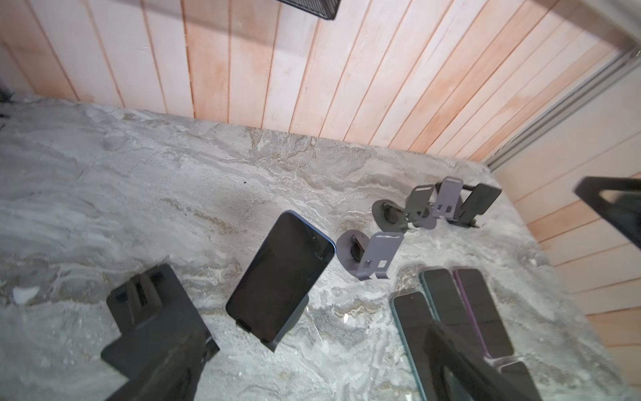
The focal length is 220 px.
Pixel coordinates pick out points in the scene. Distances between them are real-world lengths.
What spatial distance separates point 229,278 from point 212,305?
0.037 m

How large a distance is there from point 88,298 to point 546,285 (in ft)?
2.785

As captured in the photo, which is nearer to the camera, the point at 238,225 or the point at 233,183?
the point at 238,225

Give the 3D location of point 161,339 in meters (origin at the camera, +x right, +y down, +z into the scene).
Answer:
(-0.137, 0.112, 0.200)

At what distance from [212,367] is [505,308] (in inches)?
21.22

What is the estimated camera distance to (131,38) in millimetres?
329

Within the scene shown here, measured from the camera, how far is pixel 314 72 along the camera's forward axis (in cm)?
42.2

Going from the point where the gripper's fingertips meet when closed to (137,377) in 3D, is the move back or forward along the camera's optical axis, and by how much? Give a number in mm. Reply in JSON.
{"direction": "back", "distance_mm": 28}

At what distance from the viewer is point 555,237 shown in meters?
0.601

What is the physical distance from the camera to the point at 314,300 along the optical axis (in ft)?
1.096

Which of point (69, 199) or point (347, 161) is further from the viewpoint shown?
point (347, 161)

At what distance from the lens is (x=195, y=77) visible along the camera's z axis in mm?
387

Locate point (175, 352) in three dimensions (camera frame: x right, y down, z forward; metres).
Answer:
(-0.048, 0.047, 0.077)

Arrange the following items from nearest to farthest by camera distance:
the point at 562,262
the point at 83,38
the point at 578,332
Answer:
the point at 83,38 → the point at 578,332 → the point at 562,262

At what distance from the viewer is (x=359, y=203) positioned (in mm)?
458

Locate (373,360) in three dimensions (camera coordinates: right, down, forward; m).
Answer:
(0.083, 0.207, 0.321)

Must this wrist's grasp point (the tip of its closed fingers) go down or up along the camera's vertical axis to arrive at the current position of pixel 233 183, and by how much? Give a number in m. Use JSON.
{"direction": "up", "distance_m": 0.084}

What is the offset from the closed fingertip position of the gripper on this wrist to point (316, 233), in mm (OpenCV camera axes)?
(2, -22, 139)

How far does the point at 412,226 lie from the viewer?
0.477 meters

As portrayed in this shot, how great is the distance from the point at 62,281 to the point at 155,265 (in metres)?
0.088

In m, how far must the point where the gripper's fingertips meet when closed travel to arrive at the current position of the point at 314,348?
0.245

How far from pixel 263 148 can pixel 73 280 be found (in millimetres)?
317

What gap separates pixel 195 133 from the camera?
413 millimetres

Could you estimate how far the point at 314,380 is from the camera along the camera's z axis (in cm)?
28.5

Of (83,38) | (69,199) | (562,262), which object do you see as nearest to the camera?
(69,199)

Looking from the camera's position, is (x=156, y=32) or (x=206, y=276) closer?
(x=206, y=276)

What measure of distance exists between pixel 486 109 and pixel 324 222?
510 mm
